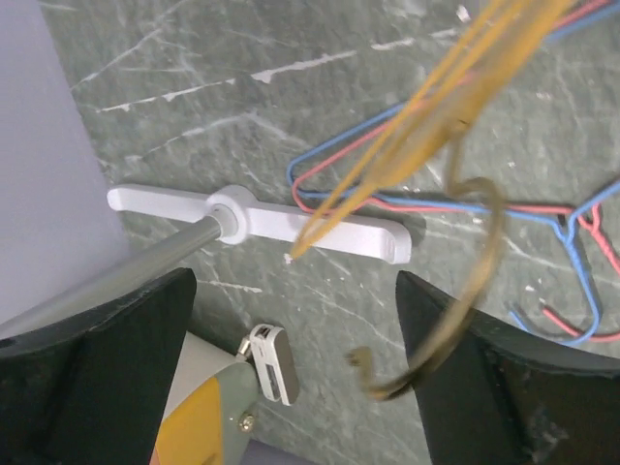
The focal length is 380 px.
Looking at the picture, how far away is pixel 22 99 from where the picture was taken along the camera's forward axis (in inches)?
16.75

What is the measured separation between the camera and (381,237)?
315 mm

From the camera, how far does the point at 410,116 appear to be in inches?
10.97

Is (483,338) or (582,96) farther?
(582,96)

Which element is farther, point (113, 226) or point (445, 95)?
point (113, 226)

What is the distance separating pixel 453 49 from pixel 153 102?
0.998 feet

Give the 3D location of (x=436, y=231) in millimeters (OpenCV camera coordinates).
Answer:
(105, -3, 312)

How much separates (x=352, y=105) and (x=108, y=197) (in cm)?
32.5

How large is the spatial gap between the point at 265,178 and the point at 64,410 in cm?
30.9

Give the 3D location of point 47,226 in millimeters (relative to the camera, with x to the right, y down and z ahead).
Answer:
(-316, -11, 454)

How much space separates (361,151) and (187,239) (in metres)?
0.169

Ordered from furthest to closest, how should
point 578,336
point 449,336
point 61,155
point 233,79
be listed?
point 61,155 → point 233,79 → point 578,336 → point 449,336

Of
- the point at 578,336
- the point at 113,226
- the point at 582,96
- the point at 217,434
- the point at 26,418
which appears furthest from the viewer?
the point at 113,226

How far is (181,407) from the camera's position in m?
0.345

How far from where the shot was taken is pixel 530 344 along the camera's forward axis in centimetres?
8.1

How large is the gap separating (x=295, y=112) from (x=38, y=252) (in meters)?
0.356

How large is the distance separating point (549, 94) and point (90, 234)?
519 mm

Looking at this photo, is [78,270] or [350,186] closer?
[350,186]

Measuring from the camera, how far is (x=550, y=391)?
2.39 inches

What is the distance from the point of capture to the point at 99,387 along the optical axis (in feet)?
0.295

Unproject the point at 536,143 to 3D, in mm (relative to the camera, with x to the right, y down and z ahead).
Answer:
(153, -62, 254)

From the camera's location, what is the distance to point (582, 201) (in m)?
0.254

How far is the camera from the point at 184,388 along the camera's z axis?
362mm
